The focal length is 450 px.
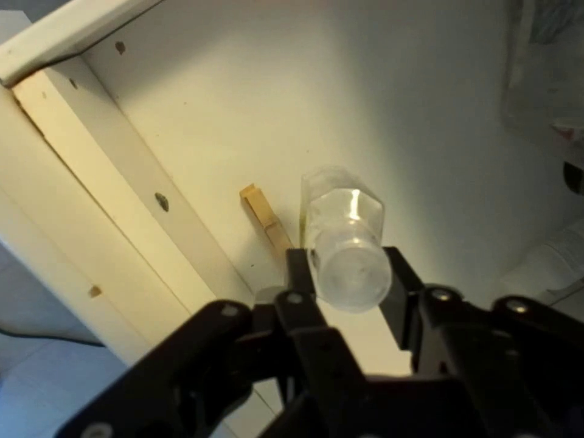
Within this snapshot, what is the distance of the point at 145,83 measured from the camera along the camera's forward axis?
0.775 feet

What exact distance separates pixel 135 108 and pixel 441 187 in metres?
0.20

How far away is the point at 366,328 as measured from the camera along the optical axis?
344mm

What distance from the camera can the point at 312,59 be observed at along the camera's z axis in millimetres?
253

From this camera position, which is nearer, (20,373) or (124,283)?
(124,283)

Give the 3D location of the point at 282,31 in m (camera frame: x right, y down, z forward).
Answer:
(-0.005, -0.102, 0.243)

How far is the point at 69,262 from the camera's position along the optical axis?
0.469 ft

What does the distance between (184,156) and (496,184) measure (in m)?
0.21

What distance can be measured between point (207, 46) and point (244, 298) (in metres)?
0.15

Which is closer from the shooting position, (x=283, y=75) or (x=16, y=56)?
(x=16, y=56)

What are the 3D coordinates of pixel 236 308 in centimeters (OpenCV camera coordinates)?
(-1.5, 2.4, 11.9)

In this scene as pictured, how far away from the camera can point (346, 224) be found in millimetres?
168

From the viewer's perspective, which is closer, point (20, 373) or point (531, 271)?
point (531, 271)

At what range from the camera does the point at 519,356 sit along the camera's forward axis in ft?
0.39

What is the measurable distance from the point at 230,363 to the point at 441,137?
9.04 inches

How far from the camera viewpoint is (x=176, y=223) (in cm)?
22.0

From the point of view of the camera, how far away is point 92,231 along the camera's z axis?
16.6 centimetres
